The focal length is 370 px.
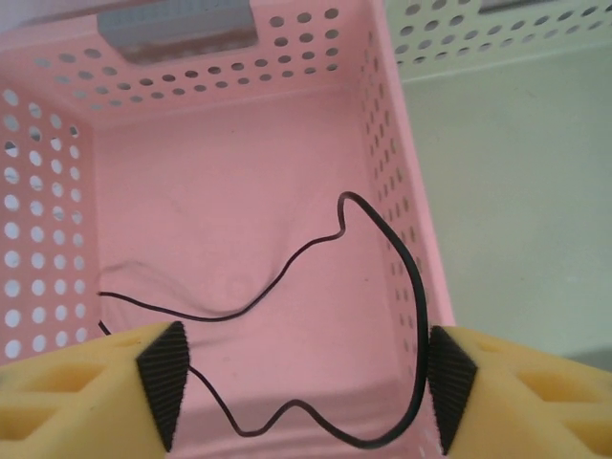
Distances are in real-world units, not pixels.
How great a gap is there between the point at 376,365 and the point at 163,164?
7.70 inches

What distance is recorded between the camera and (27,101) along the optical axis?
8.21 inches

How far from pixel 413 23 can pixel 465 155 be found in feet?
0.300

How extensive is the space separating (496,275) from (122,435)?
234 mm

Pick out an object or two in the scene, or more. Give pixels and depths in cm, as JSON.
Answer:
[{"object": "pink basket", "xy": [402, 172], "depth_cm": 17.9}]

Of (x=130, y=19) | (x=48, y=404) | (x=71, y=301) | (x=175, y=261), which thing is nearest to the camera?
(x=48, y=404)

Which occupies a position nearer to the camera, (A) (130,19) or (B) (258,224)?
(A) (130,19)

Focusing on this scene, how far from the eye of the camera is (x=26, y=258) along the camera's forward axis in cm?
19.5

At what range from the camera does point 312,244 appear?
0.246 meters

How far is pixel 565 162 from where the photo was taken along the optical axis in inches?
9.76

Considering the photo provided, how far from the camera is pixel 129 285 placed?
0.814 ft

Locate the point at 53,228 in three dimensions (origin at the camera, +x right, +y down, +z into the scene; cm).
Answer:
(-14.7, 0.0, 21.6)

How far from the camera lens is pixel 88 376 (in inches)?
2.89

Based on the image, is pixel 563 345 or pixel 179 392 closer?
pixel 179 392

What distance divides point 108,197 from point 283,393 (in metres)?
0.177

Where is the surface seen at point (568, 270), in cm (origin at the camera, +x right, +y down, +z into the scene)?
(17.0, 2.7, 23.8)

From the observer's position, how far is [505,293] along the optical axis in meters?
0.237

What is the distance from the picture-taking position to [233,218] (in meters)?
0.251
